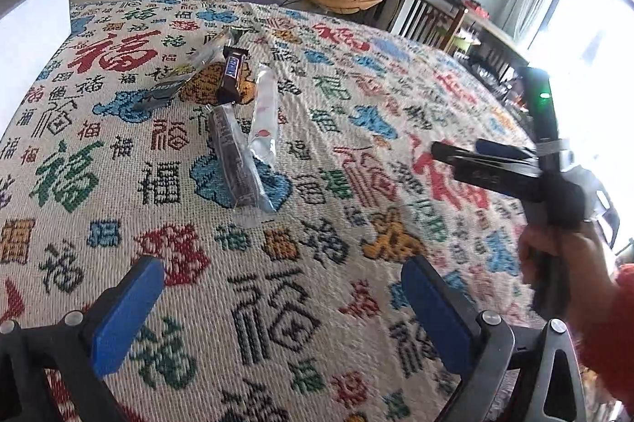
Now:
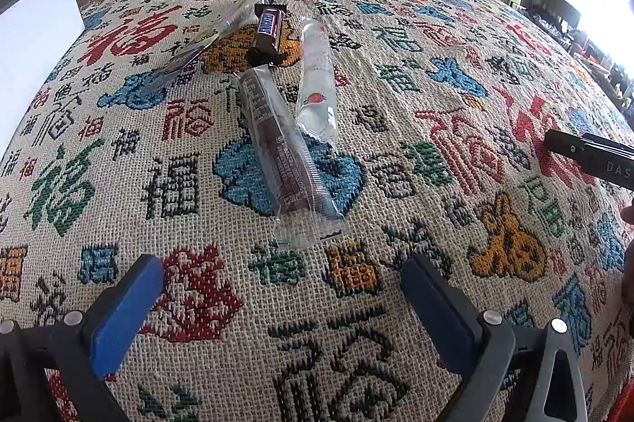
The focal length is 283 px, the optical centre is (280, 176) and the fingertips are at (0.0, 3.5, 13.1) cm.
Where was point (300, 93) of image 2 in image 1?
[252, 127]
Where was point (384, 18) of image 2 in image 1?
[324, 68]
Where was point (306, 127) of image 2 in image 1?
[255, 152]
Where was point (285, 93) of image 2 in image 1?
[241, 125]
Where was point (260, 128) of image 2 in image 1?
[224, 150]
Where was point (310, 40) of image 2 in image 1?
[263, 86]
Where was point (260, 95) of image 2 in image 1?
[226, 126]
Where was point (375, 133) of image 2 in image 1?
[301, 160]
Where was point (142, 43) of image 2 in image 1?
[127, 62]
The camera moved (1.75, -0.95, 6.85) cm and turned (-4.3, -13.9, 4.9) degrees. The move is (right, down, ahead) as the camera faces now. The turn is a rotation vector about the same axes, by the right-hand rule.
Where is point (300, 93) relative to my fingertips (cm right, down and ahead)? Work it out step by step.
In image 1: (252, 127)
Lens distortion: too large to triangulate
Depth: about 15.6 cm
Right of the camera = (x - centre x) * depth / focal length = (300 - 280) * 15.6 / 283 = 1.1 cm
Down from the camera = (y - centre y) * depth / focal length = (93 - 176) * 15.6 / 283 = -4.6 cm
From the fingertips = (right, down, depth) - fingertips = (1.1, -4.6, 15.6) - (0.0, 3.5, 13.1) = (1.1, -8.1, 2.5) cm
Between the fingers? no
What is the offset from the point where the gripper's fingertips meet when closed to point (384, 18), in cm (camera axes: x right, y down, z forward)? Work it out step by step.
In image 1: (324, 68)
Lens distortion: too large to triangulate
Depth: about 25.9 cm
Right of the camera: about 11.3 cm
Down from the camera: about -17.2 cm
From the fingertips = (right, down, depth) - fingertips = (11.3, -17.2, 25.9) - (0.0, 3.5, 13.1) = (11.3, -20.7, 12.8) cm
Between the fingers? no
